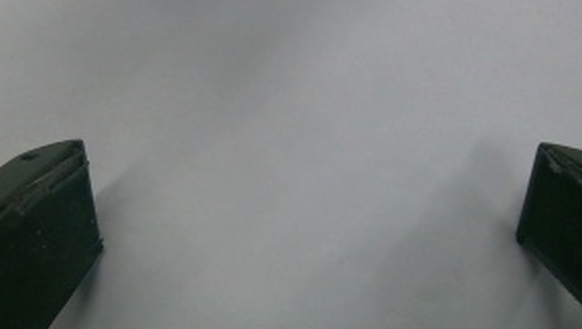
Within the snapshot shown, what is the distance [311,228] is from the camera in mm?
98

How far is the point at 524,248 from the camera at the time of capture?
9.9 centimetres

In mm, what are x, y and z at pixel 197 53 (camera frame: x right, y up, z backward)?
(-25, 29, -116)

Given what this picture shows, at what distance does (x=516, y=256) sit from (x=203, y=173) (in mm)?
73

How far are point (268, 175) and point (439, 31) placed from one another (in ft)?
0.21

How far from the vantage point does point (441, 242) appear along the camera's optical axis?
9.8 cm

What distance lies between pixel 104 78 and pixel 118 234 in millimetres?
42

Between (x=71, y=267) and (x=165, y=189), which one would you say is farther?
(x=165, y=189)

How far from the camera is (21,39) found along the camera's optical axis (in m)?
0.12

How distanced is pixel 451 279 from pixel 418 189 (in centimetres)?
2.1

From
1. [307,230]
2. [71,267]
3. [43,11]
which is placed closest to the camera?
[71,267]

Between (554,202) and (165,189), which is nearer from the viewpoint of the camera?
(554,202)

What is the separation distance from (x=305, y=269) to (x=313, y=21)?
6.8cm

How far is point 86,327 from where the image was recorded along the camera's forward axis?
3.46 inches

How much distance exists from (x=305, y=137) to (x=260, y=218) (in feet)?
0.08

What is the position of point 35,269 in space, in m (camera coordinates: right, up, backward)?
(-0.039, -0.016, -0.065)

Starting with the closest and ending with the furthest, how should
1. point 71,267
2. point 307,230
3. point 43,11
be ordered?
point 71,267, point 307,230, point 43,11

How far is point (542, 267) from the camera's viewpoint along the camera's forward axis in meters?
0.10

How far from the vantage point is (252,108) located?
11.0cm

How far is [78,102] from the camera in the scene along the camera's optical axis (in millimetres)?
109

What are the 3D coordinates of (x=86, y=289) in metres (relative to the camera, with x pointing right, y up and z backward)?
(-0.043, -0.026, -0.091)

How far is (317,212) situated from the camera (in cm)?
10.0

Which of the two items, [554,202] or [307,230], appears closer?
[554,202]
